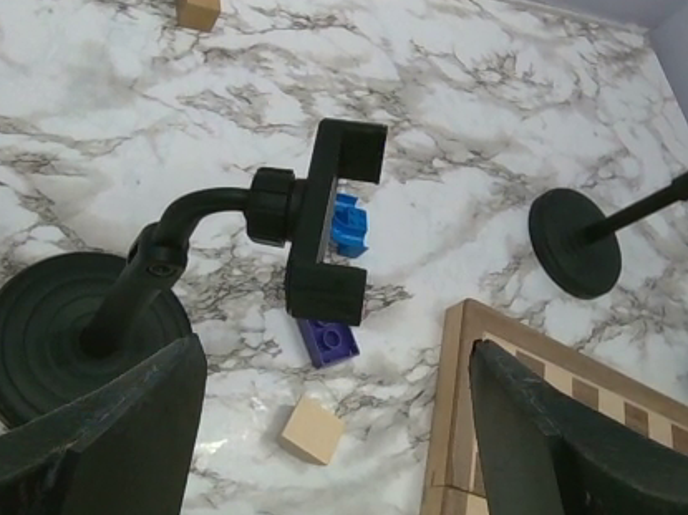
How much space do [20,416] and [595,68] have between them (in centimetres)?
72.8

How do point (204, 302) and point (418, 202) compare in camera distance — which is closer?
point (204, 302)

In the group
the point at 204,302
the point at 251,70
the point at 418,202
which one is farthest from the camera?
the point at 418,202

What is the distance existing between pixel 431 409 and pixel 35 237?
28.4cm

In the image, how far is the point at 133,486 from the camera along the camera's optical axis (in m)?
0.104

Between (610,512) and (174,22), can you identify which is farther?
(174,22)

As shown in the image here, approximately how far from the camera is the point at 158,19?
0.478m

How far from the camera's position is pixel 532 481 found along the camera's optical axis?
0.309ft

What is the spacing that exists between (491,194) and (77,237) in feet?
1.183

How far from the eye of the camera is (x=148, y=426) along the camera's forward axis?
0.111 metres

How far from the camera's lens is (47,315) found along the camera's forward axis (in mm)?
344

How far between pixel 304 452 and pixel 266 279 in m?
0.118

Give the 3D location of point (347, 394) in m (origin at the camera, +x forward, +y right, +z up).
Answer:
(0.436, 0.002, -0.093)

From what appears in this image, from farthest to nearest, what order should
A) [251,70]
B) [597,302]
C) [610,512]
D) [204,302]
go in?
1. [597,302]
2. [251,70]
3. [204,302]
4. [610,512]

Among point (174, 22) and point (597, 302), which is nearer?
point (174, 22)

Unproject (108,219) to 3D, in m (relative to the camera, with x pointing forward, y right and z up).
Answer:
(0.400, -0.143, 0.023)

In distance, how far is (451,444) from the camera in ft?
1.425

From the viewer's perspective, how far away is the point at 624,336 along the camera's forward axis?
2.013ft

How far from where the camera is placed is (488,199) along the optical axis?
1.929 ft

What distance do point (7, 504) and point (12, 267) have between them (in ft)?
1.076

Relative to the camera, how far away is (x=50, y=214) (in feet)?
1.256

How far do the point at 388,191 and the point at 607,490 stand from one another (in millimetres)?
468

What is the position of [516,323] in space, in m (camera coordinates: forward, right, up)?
(0.510, 0.137, -0.053)
